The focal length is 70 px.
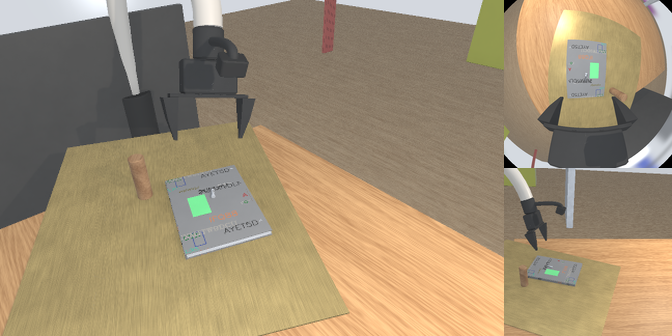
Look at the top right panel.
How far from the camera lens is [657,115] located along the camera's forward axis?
0.337 m

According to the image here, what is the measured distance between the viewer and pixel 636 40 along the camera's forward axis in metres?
0.233

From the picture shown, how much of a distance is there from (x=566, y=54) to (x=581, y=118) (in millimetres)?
251

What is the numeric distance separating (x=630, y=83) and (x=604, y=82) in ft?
0.477

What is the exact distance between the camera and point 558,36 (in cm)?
17.0

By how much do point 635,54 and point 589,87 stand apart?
267mm

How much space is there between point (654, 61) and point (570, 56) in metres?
0.553

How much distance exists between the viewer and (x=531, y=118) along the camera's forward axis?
93.6cm

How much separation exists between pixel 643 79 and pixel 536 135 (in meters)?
2.258

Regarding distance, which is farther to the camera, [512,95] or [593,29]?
[512,95]

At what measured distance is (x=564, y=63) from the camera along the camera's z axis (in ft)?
0.648

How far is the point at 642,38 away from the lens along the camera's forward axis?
0.241 m

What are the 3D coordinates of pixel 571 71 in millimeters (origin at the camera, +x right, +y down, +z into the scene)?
(-51, -38, 199)

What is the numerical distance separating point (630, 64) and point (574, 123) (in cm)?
35.9

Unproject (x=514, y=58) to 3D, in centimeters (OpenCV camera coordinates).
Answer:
(-127.5, -43.8, 62.8)

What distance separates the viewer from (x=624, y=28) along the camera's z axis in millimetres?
206

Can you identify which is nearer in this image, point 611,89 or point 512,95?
point 611,89

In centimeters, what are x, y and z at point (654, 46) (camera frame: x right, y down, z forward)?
(50.8, -28.1, 28.1)

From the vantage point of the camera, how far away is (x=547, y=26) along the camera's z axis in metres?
0.149

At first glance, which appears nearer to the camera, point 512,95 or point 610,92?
point 610,92

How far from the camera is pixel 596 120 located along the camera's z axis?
27.9 centimetres
